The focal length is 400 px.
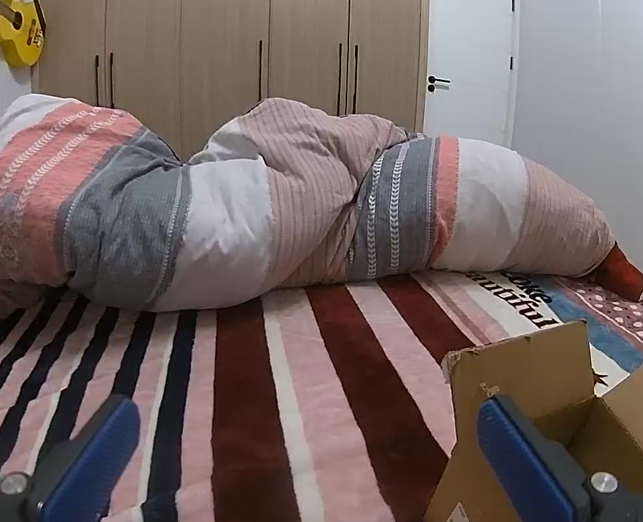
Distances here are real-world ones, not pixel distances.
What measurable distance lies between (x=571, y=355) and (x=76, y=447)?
1.105 feet

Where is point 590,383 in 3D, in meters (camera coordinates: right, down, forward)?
(0.235, 0.103, 0.279)

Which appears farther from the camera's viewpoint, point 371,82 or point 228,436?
point 371,82

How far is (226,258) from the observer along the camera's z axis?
560mm

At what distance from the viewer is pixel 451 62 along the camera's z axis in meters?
2.510

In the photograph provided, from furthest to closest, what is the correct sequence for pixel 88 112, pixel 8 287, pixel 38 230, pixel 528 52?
pixel 528 52 > pixel 88 112 > pixel 8 287 > pixel 38 230

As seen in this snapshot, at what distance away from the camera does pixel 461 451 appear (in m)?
0.232

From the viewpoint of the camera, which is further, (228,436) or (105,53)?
(105,53)

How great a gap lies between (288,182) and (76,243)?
1.096 ft

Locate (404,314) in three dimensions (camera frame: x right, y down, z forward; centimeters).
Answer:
(13.4, 8.6, 63.0)

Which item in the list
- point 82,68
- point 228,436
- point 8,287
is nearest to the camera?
point 228,436

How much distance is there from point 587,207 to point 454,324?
0.403 m

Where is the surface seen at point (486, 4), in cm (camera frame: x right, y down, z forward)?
(122.5, -190.8, 235.3)

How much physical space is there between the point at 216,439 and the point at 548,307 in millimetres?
602

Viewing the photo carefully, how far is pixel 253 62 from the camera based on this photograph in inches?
72.64

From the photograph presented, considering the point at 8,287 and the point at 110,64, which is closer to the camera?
the point at 8,287

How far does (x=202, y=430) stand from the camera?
0.395m

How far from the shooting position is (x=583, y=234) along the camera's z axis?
672 mm

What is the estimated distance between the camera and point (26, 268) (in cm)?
46.3

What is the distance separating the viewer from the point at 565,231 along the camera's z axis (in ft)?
2.211

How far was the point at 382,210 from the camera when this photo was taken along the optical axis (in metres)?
0.686

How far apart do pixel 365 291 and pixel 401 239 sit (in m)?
0.112

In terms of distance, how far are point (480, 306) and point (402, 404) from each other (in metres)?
0.294
